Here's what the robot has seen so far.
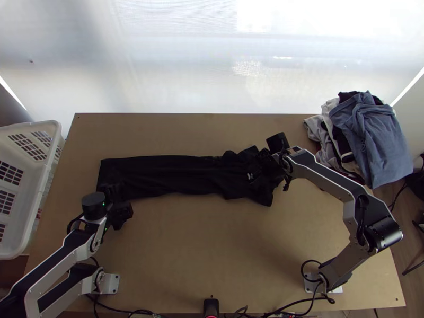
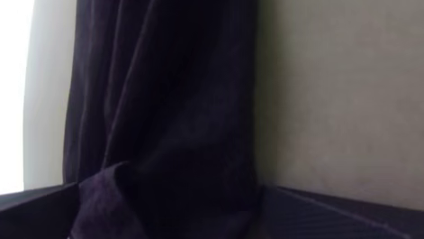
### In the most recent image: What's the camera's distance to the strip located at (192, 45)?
0.115 m.

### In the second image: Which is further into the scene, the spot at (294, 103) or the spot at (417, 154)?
The spot at (294, 103).

